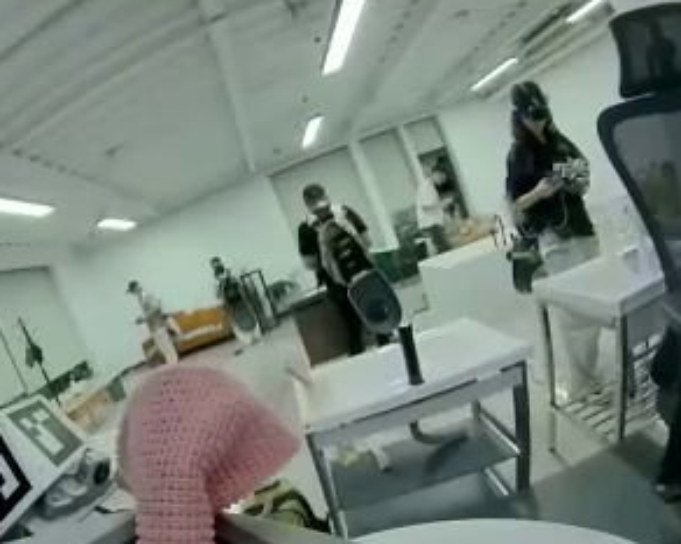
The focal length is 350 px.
Out of the spot at (x=8, y=486) and the spot at (x=297, y=103), which one is the farther away?
spot at (x=297, y=103)
For the log: distance between the spot at (x=87, y=129) and the spot at (x=8, y=486), in feet? Leave out the unit.
10.6
Tell me if the spot at (x=138, y=201) is farther away than the spot at (x=434, y=526).
yes
Could you tell me how far apart the spot at (x=152, y=52) and the spot at (x=278, y=166) really are, in feet? Leave out the unit.
13.1
the spot at (x=87, y=129) further than 20 feet from cam
no
